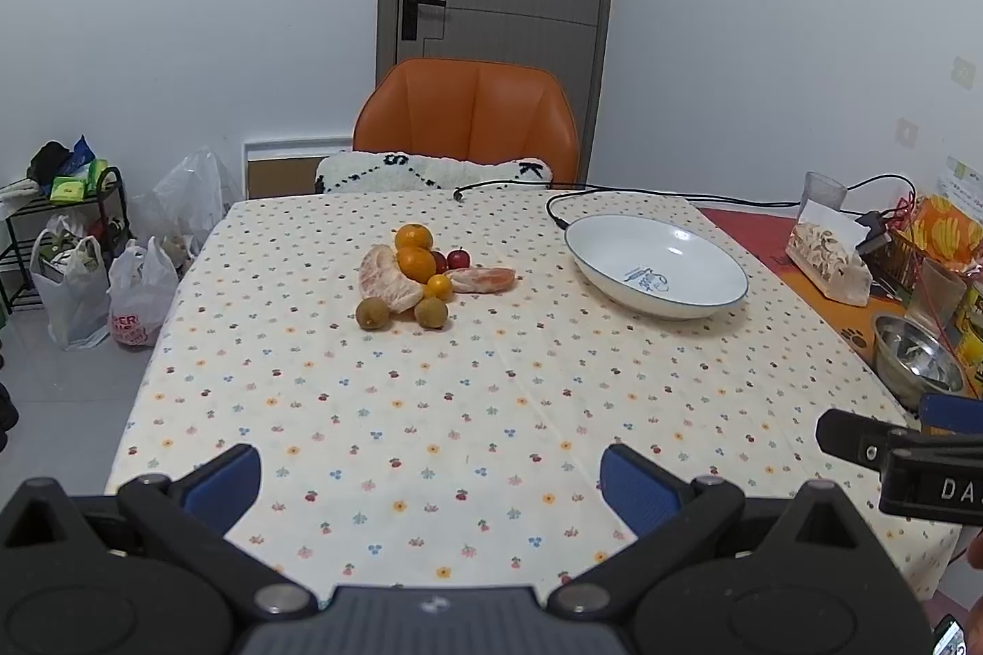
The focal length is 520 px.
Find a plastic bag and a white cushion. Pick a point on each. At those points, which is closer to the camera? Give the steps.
Plastic bag: at (137, 302), depth ≈ 139.3 cm
White cushion: at (433, 172), depth ≈ 98.7 cm
Comparison: 98.7 < 139.3
Closer to the camera: white cushion
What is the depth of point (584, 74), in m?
1.785
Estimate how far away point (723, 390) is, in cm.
37.6
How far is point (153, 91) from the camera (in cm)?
151.8
